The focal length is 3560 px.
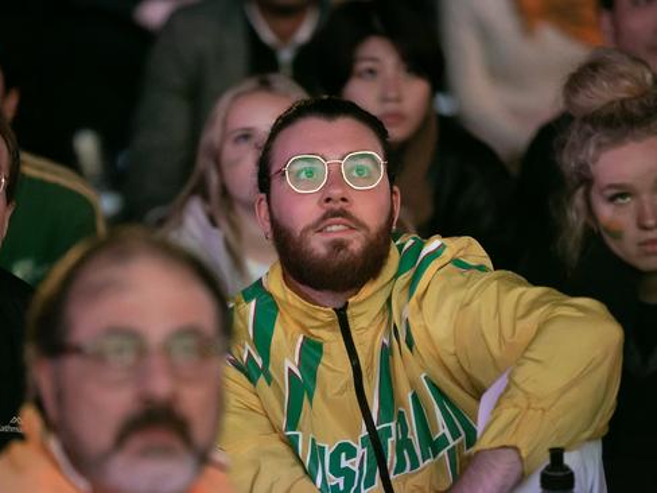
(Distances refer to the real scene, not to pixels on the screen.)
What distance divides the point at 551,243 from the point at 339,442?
6.74 feet

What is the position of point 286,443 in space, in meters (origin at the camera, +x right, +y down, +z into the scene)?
(-0.10, 0.44, 8.02)

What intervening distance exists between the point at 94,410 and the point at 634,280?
13.8ft

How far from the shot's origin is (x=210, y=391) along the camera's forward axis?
5381mm

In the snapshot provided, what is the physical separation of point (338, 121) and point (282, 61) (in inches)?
144

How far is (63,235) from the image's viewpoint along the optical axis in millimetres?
10408

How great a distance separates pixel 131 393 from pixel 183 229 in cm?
549

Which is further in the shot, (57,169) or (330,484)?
(57,169)

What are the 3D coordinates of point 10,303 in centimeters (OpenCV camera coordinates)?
(-76, 14, 850)

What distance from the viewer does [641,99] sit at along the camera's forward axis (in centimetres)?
944

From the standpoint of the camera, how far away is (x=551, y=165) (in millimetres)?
10365

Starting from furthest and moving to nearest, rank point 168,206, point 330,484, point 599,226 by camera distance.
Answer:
point 168,206 > point 599,226 > point 330,484

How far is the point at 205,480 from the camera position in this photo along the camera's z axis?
560 centimetres

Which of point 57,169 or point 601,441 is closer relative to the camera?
point 601,441

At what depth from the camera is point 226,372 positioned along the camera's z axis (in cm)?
808

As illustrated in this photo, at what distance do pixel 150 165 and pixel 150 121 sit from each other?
146mm

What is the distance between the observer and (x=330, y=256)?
7.95 m

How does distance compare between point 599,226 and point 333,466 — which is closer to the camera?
point 333,466

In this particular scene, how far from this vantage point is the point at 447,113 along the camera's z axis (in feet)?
39.5

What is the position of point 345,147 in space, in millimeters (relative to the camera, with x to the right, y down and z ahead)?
(38, -224, 8063)

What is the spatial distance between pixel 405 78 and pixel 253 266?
836 mm

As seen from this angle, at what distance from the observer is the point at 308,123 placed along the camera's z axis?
8187mm

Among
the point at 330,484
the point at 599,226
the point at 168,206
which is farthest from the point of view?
the point at 168,206
